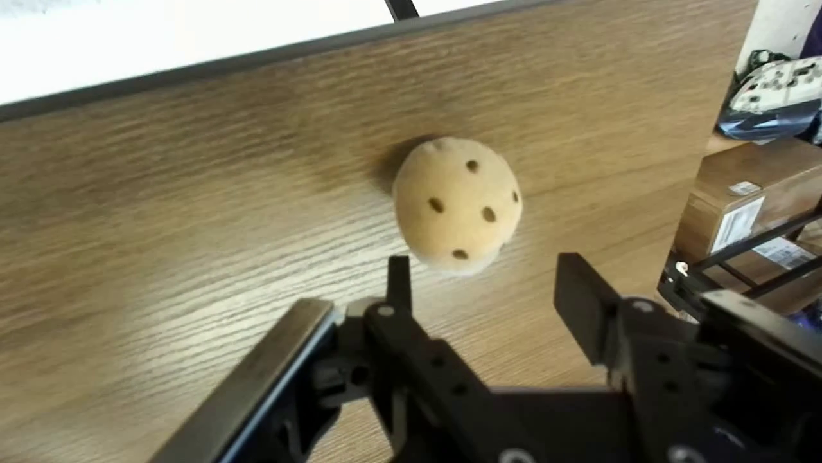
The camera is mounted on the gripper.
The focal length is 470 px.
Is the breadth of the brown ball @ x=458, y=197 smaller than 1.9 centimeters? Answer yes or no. no
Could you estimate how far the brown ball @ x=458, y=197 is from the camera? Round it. about 15 centimeters
